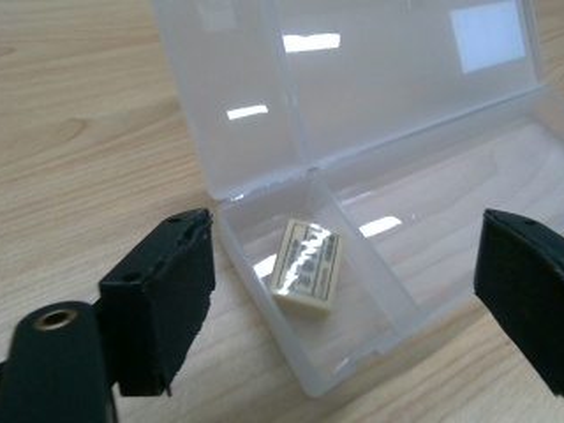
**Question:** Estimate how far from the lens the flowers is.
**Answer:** can't see any flowers

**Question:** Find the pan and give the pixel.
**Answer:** no pan in this image

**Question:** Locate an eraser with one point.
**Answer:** [307, 267]

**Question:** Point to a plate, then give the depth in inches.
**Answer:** no plate in view

